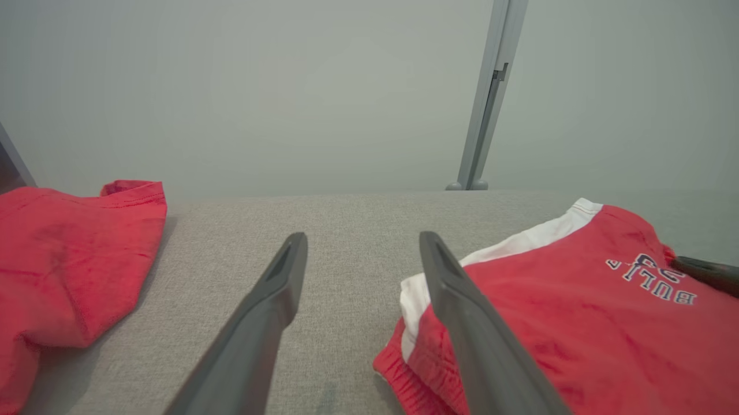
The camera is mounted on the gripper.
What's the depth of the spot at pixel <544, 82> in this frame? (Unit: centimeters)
61.4
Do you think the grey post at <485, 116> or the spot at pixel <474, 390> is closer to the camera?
spot at pixel <474, 390>
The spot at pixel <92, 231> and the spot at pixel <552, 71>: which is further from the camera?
spot at pixel <552, 71>
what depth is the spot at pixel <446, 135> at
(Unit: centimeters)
64.8
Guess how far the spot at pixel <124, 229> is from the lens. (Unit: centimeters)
22.7
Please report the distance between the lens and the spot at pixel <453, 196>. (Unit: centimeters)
37.6
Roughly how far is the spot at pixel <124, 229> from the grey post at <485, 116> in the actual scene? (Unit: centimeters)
67.6
